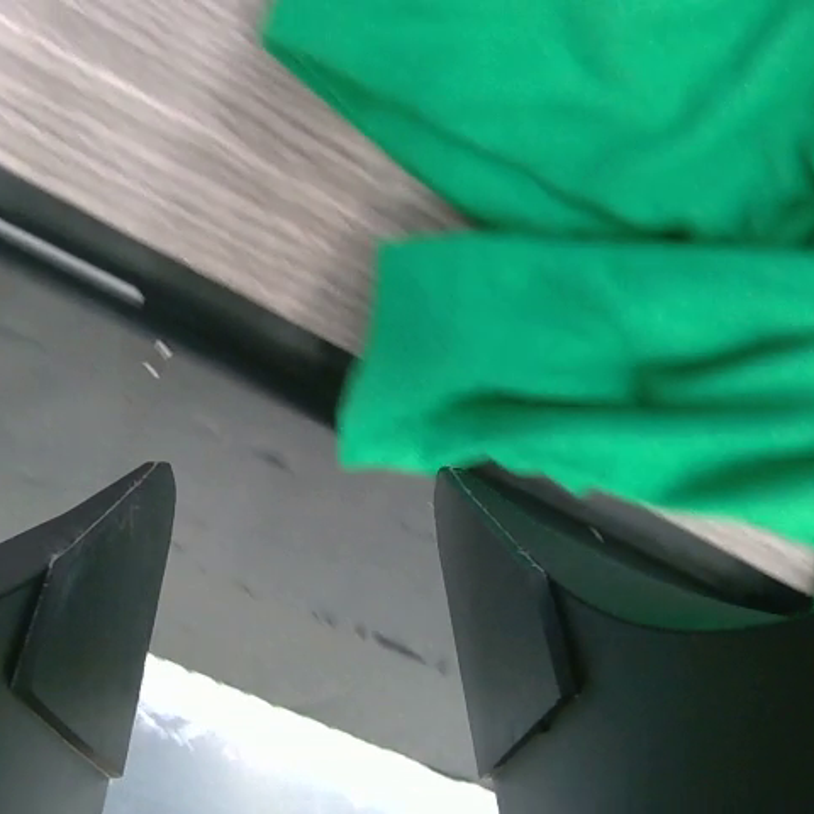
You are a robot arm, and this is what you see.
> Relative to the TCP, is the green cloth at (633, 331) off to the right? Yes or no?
yes
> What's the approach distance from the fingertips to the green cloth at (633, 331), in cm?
Close to 1.7 cm.
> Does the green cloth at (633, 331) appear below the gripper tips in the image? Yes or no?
No.
